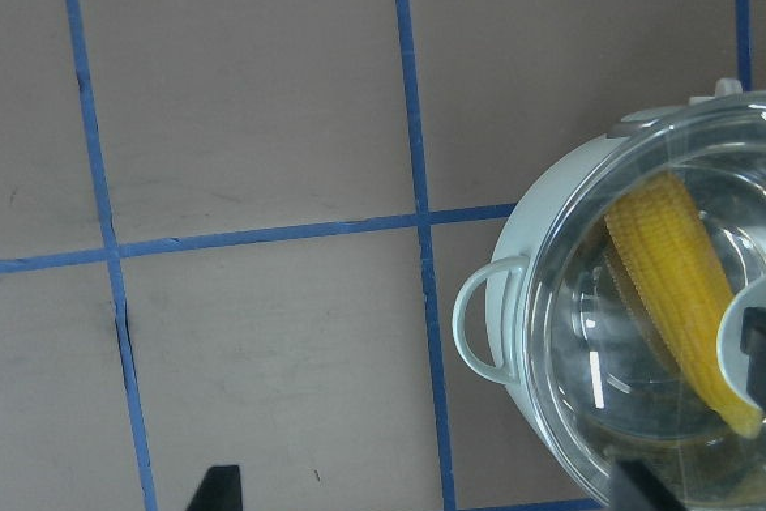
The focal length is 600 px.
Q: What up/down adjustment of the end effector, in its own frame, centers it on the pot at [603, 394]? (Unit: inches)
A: It's 2.4 inches down.
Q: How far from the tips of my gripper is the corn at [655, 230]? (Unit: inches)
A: 10.2 inches in a straight line.
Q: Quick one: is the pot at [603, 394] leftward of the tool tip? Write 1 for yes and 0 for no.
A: 0
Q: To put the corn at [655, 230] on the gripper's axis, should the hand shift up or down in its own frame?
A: The gripper should go up.
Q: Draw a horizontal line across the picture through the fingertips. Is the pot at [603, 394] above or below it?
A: In the picture, the pot at [603, 394] is above the fingertips.
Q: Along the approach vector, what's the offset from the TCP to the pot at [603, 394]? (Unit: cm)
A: About 25.1 centimeters.
